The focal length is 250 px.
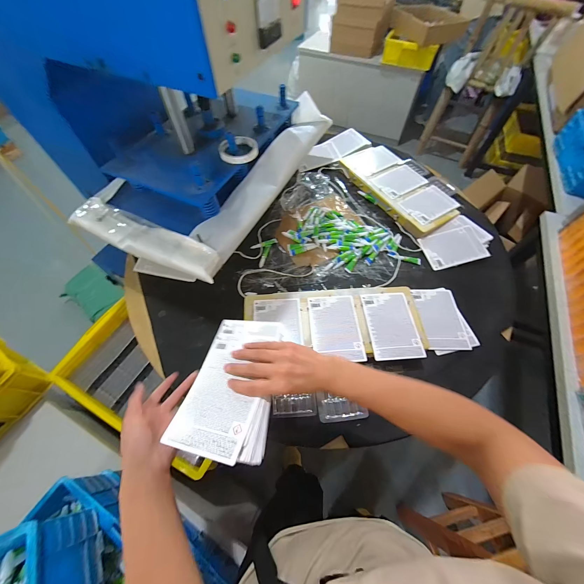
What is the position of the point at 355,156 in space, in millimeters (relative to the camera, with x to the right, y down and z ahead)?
(240, -508, 944)

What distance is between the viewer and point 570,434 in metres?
0.526

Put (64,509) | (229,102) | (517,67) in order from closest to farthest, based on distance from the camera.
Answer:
(64,509)
(229,102)
(517,67)

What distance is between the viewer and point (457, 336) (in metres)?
0.625

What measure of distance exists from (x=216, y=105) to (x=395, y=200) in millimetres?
597

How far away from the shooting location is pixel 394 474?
113.2 centimetres

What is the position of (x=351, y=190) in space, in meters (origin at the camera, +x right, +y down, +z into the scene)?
(0.212, -0.361, 0.898)

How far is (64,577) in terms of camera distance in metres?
0.329

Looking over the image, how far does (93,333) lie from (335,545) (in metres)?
0.884

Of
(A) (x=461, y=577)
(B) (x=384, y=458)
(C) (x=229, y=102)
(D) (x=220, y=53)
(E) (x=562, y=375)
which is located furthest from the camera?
(B) (x=384, y=458)

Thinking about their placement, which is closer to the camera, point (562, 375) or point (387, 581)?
point (387, 581)

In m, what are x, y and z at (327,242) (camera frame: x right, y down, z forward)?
(0.106, -0.146, 0.748)

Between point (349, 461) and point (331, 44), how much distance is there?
296.3 centimetres

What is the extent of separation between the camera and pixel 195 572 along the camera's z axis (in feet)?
0.900

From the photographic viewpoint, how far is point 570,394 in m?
0.553

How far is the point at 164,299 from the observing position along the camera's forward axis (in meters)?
0.679

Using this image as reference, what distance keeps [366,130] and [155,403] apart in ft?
9.250

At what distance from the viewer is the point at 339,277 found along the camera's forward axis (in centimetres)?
72.1

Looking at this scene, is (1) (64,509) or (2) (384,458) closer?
(1) (64,509)

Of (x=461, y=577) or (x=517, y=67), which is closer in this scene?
(x=461, y=577)

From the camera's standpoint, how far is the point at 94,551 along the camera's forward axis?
1.252ft

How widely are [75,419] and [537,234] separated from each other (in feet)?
5.176

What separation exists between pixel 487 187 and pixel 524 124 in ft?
3.540
